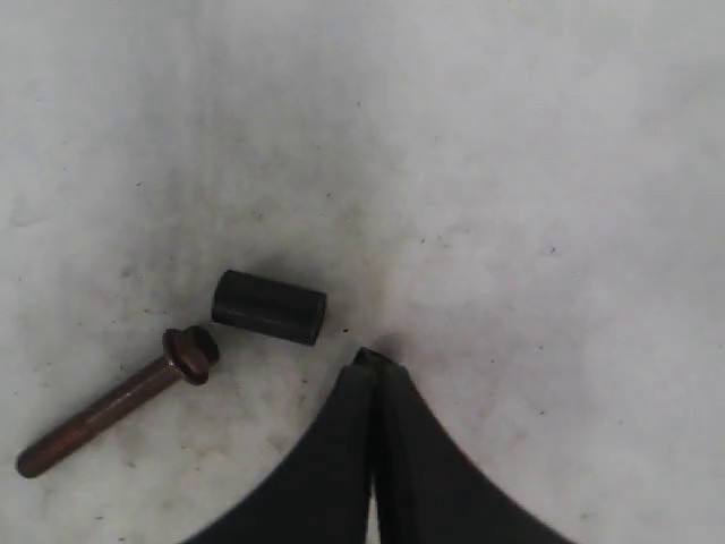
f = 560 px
Query: Looking at the sleeve, how wide is it? Measure in metres. Leave out the unit.
Result: 0.017
Query: What's the real length of the sleeve, longest dimension? Measure in metres. Leave out the unit.
Result: 0.036
Query: Work out how far the bolt is from the camera's viewpoint. Measure in metres. Leave out the unit.
Result: 0.180
Query: I need the actual distance from the tabletop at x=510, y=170 to the sleeve at x=270, y=307, not the on-screen one. Measure in metres. Leave out the unit.
Result: 0.095
